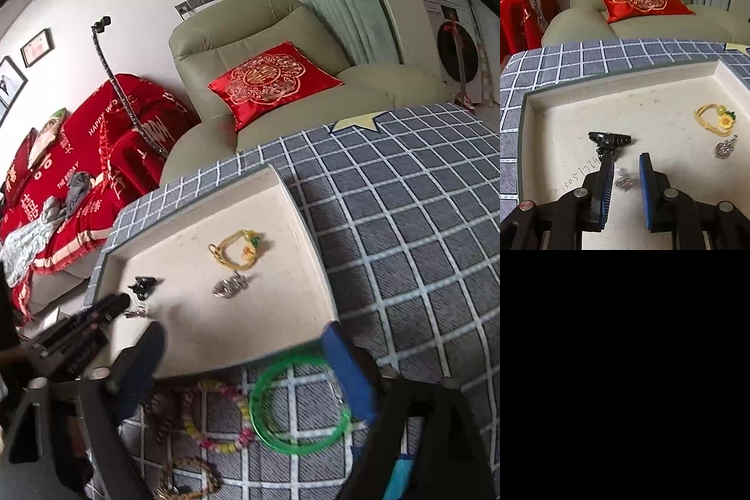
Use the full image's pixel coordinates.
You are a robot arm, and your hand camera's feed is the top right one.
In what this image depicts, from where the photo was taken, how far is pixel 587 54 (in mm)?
303

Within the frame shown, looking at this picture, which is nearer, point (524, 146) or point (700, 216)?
point (700, 216)

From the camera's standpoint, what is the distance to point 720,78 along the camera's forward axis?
255 mm

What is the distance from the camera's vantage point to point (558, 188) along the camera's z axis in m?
0.156

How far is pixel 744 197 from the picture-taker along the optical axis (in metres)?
0.146

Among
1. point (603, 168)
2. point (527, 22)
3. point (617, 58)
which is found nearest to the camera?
point (603, 168)

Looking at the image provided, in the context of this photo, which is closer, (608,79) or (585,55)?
(608,79)

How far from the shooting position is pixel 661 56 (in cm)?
30.1

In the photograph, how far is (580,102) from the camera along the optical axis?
0.223m

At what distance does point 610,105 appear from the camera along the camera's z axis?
221mm

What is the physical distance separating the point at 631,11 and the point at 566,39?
13.59 inches

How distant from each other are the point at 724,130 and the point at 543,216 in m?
0.208

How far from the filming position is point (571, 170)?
0.168 m

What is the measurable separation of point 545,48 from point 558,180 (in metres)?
0.273

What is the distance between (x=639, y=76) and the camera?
0.225 m

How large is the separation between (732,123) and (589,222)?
21.3cm

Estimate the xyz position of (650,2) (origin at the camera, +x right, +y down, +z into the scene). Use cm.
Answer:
(11.4, -53.9, 65.2)

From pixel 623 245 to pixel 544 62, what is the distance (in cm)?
30.5

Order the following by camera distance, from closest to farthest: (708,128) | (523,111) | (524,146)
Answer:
(524,146) < (523,111) < (708,128)

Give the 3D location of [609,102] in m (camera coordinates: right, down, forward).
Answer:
(-0.020, -0.028, 0.224)

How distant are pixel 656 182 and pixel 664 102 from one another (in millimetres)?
150

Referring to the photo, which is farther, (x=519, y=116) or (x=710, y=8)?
(x=710, y=8)

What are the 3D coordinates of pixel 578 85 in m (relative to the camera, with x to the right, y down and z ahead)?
(-0.056, -0.047, 0.207)
